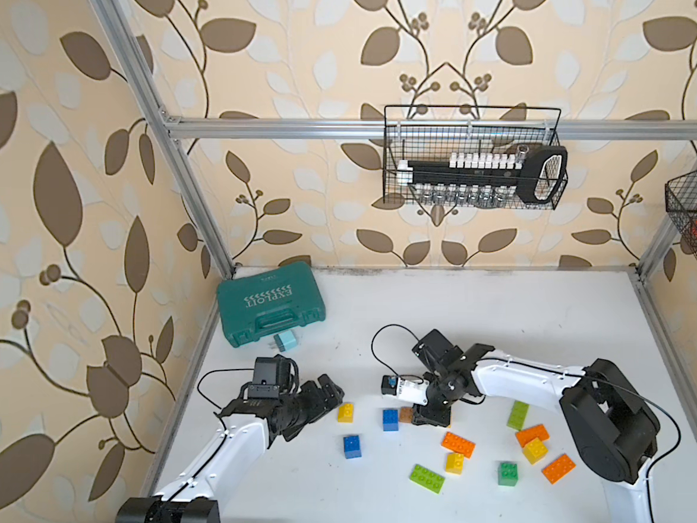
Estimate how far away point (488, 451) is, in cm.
90.7
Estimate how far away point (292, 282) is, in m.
1.140
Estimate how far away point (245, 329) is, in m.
1.042
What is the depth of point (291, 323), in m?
1.077
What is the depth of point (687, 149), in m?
0.989
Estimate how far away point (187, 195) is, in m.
1.044
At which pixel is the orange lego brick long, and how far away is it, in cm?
(452, 441), 90.3 cm
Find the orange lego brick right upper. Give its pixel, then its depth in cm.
(528, 435), 91.3 cm
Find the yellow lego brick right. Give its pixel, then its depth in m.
(535, 451), 0.864 m
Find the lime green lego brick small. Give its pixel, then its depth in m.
(516, 419), 0.936 m
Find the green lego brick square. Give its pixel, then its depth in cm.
(508, 470), 84.4 cm
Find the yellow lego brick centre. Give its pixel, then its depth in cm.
(453, 465), 86.2 cm
